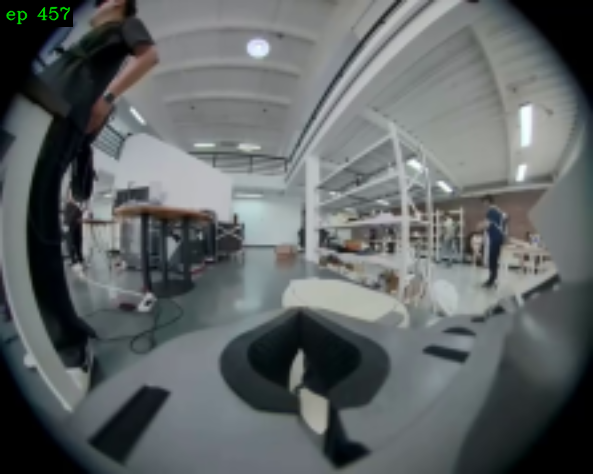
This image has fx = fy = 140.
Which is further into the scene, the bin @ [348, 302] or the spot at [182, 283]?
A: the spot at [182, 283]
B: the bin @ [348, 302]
A
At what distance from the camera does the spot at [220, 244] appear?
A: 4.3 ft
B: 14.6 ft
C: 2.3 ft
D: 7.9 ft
D
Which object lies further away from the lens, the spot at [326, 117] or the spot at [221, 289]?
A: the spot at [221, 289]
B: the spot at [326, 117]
B
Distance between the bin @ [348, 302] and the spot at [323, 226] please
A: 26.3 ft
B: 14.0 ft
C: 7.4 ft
C
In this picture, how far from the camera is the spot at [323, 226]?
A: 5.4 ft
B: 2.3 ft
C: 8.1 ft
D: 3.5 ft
C
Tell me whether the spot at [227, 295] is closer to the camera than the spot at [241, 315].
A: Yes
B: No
B
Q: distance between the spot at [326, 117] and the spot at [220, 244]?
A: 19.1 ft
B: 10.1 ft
B
